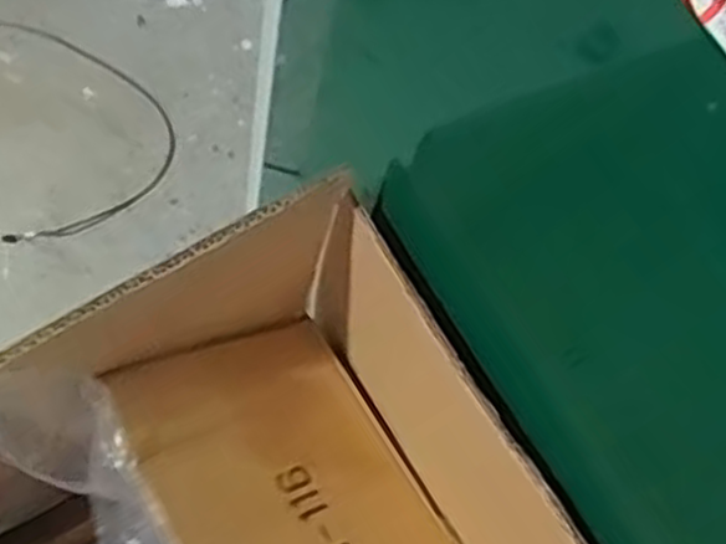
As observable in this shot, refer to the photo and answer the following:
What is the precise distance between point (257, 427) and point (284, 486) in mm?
38

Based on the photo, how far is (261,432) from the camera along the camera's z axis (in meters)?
0.553

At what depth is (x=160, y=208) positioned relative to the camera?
108.1 centimetres

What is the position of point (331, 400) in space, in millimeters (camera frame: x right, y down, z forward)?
(-22, 83, 613)

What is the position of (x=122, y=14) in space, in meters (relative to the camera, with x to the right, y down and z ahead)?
(-0.312, -0.335, 1.196)

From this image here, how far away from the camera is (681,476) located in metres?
0.545

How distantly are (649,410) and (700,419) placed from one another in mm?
25

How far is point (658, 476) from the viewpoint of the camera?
1.806 ft

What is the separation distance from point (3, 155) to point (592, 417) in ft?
2.601

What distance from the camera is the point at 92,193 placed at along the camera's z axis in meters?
1.081

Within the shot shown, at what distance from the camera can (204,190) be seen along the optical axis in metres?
1.096

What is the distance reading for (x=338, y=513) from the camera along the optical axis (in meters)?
0.552

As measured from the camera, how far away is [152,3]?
47.58 inches

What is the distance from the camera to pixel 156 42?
118.1 centimetres

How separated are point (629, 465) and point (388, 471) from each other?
13.8 cm

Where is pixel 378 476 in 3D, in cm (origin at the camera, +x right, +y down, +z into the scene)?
(0.8, 12.7, 59.1)
